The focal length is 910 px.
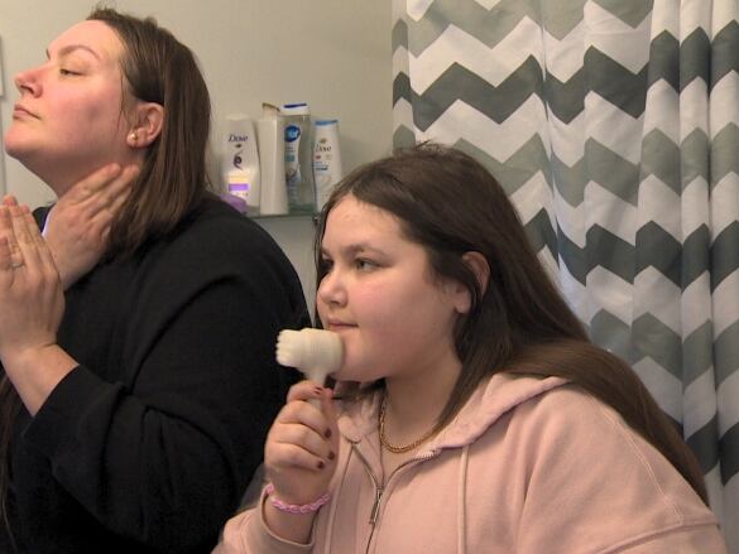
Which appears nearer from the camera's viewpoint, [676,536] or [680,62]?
[676,536]

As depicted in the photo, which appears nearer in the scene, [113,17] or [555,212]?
[113,17]

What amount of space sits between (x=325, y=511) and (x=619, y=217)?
0.60 meters

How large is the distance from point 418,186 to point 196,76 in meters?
0.39

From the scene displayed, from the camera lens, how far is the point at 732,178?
1.08 m

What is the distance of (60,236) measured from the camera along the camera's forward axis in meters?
0.95

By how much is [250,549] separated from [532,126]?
0.78 metres

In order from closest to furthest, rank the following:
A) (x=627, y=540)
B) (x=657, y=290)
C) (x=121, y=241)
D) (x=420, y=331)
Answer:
(x=627, y=540)
(x=420, y=331)
(x=121, y=241)
(x=657, y=290)

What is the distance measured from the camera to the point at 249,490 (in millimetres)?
932

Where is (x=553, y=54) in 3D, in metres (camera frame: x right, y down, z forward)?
(0.26, -0.31, 1.27)

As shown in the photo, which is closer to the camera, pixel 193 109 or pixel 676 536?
pixel 676 536

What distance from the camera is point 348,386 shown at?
3.07 ft

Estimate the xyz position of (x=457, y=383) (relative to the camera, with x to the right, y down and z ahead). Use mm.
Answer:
(80, 96, 827)

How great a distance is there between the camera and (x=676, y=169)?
3.73 feet

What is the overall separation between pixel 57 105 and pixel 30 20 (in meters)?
0.60

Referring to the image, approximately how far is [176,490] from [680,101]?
29.5 inches

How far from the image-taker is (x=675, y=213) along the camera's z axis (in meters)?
1.14

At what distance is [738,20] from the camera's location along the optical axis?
107 centimetres

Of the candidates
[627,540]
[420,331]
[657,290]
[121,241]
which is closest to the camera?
[627,540]

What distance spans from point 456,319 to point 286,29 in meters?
1.13

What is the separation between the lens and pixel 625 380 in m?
0.79

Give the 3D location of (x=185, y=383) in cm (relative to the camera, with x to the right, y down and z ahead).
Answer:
(-17, 10, 85)

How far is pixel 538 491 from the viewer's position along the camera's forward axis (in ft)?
2.34
